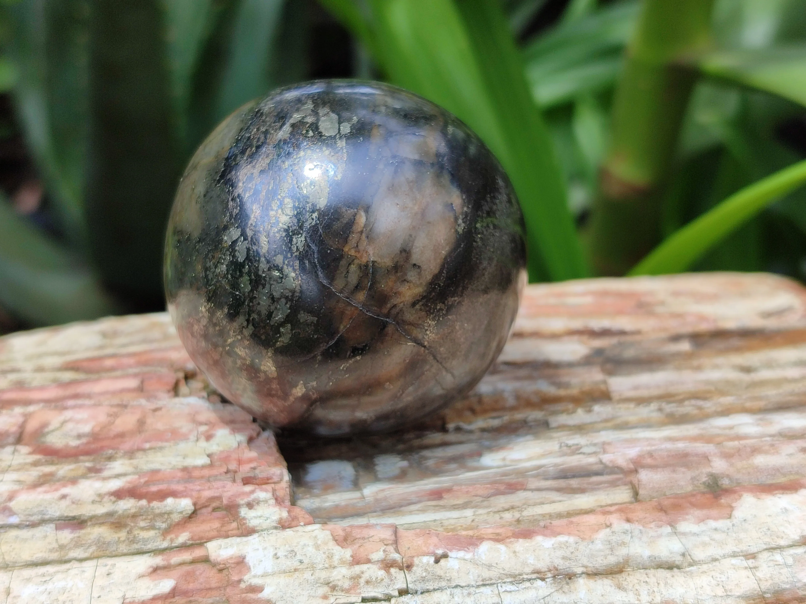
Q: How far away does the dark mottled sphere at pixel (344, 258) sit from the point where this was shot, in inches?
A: Approximately 6.3 inches.
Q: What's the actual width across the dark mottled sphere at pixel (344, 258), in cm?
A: Approximately 5.5 centimeters.
